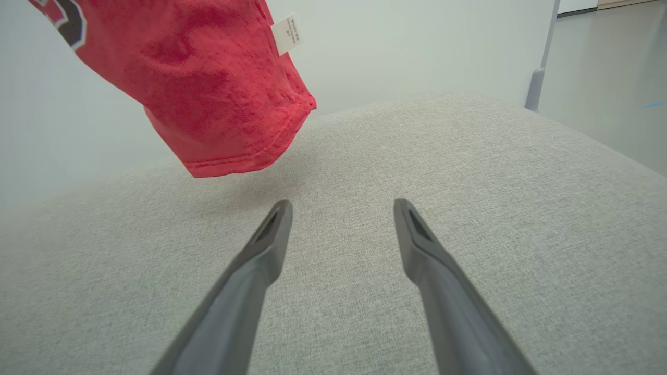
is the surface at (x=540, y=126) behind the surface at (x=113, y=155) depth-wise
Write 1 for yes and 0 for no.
0
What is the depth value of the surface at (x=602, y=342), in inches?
5.5 inches
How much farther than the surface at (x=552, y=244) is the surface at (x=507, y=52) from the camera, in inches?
22.6 inches
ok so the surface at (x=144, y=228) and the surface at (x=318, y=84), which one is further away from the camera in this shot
the surface at (x=318, y=84)
